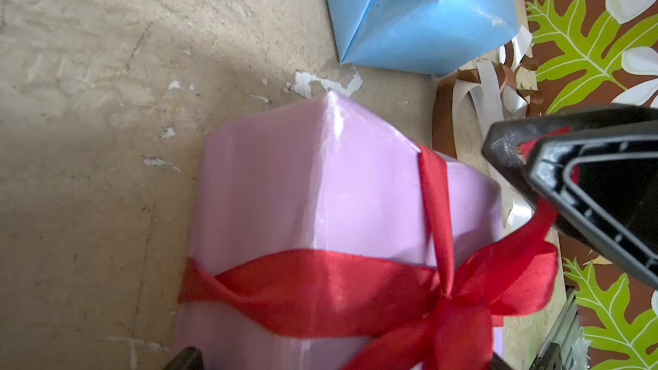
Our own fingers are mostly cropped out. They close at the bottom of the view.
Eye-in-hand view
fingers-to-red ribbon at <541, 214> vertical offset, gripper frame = Up 0.024 meters.
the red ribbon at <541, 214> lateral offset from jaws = Right 0.080 meters.
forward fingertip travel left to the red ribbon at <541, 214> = 0.044 meters.
